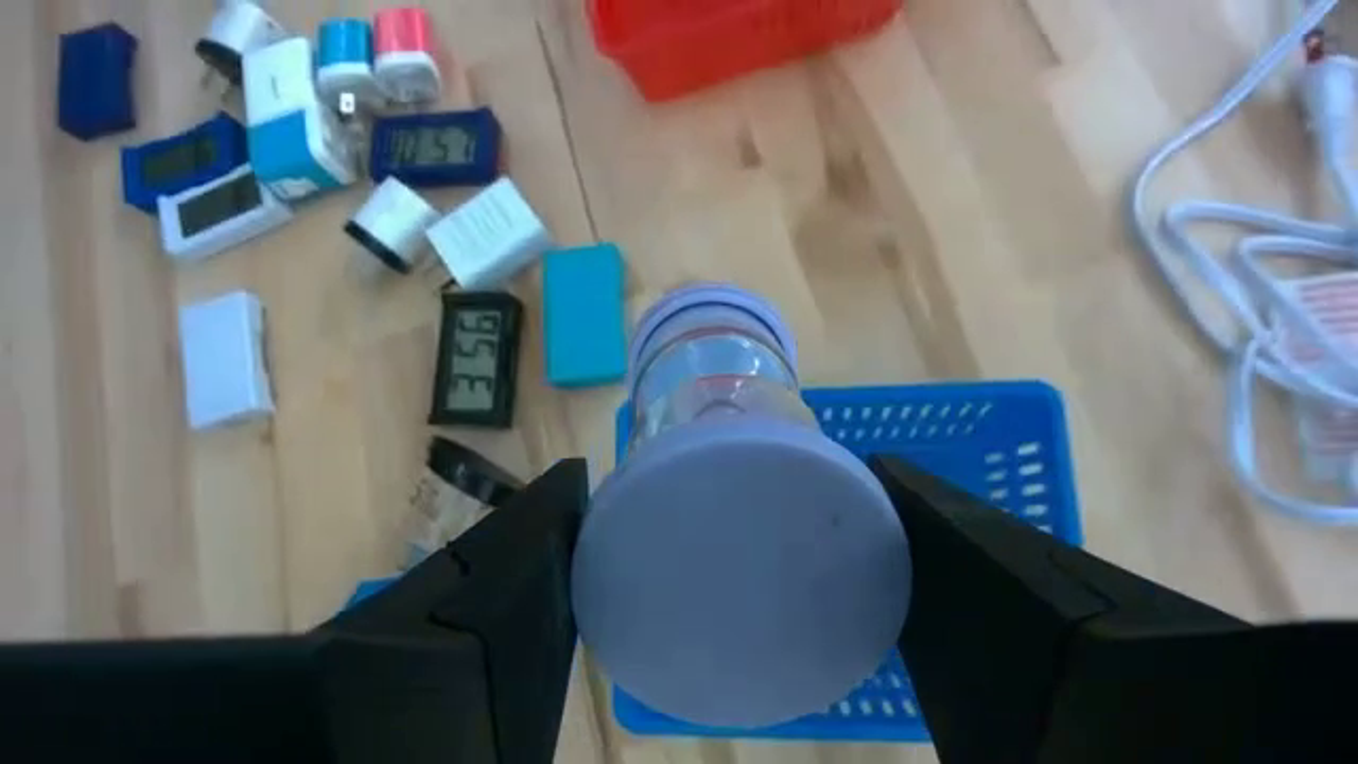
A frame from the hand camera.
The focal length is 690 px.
- If they were matching objects, which would take up fewer pixels in this wrist-camera shot, the teal block @ (584, 315) or the lavender-capped sand timer?
= the teal block
- Suppose the image is a map with north at the bottom. Is the lavender-capped sand timer north of the teal block @ (584, 315)?
= yes
- Counting pixel rows from the top of the image, which of the lavender-capped sand timer or the teal block @ (584, 315) has the higher row index?
= the lavender-capped sand timer
- On which side should I place a label so it sits over the blue tray @ (996, 459), left or right?
= right
- If something struck the blue tray @ (996, 459) on its left as seen in the photo, would the blue tray @ (996, 459) move toward the middle or the edge of the frame?
= the edge
